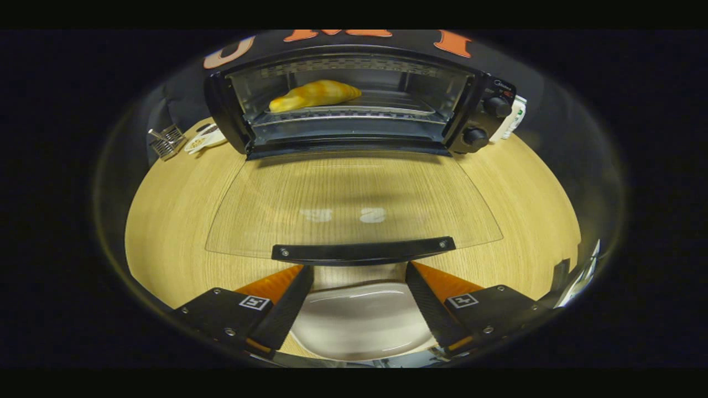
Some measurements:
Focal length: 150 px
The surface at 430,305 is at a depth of 2.7 in.
